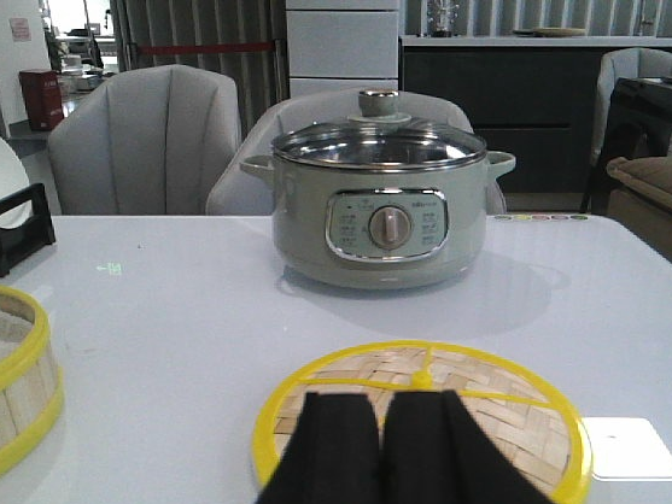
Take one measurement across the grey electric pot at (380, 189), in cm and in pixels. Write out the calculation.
True size ≈ 20.5 cm
Opposite edges: (320, 280), (410, 117)
Size in pixels = √((410 − 320)² + (280 − 117)²) = 186 px
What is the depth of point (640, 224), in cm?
152.6
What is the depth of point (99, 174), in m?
1.45
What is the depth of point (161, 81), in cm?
145.2
